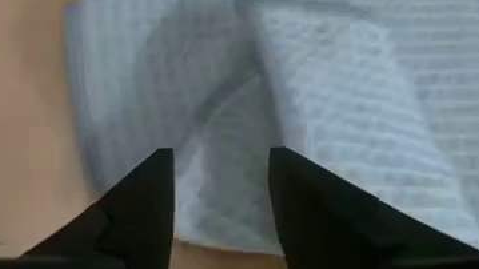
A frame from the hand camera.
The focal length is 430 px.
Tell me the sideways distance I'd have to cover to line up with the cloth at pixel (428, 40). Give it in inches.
3.6 inches right

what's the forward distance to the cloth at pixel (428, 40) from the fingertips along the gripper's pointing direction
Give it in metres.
approx. 0.083 metres

